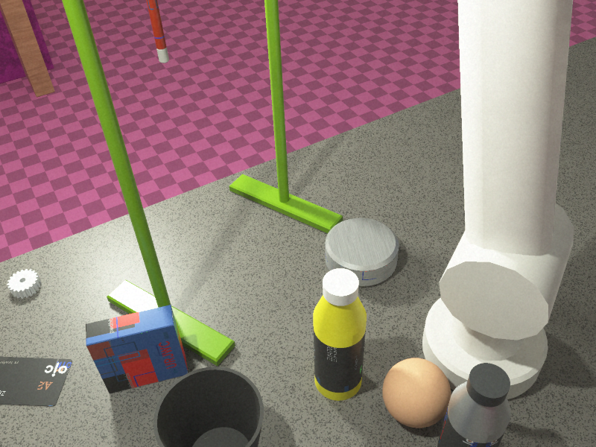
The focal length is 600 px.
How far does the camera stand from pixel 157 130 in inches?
80.24

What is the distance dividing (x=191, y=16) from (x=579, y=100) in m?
2.062

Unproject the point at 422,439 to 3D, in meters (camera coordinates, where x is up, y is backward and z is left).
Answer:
(-0.200, -0.560, -0.115)

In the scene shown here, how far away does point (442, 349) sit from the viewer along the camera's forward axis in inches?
23.14

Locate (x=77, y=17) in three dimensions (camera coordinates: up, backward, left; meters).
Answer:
(0.140, -0.411, 0.150)

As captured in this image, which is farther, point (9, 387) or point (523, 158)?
point (9, 387)

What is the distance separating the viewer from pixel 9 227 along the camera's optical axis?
5.645 feet

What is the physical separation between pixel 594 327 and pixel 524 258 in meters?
0.231

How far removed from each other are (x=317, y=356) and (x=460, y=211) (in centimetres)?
32.1

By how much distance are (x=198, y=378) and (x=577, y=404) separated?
14.21 inches

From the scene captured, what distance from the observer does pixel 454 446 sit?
49.5 cm

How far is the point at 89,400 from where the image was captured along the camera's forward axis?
600mm

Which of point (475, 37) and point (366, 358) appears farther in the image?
point (366, 358)

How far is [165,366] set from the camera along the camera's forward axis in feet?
1.959

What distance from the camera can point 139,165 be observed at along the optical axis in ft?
6.249

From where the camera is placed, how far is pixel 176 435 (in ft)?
1.737

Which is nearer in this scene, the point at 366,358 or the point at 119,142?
the point at 119,142

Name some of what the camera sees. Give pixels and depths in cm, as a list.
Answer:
- bottle [339, 336]: 51.7 cm
- can [363, 249]: 68.6 cm
- box [136, 349]: 56.7 cm
